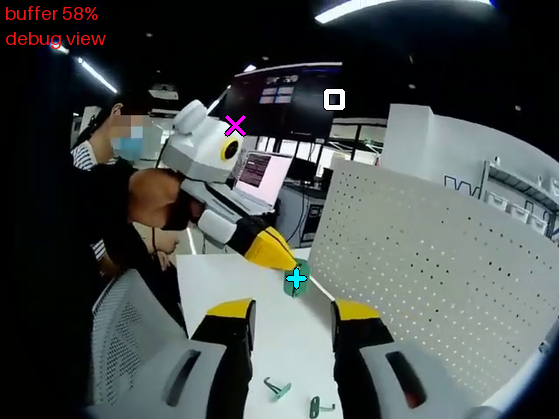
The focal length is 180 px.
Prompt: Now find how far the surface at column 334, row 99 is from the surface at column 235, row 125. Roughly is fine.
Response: Estimated: 475 mm.

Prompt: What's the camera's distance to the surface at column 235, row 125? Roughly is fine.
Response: Its depth is about 779 mm.

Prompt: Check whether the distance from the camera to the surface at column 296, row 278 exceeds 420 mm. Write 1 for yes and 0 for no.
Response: 0

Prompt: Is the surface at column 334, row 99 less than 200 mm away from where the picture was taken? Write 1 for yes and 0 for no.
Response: 0

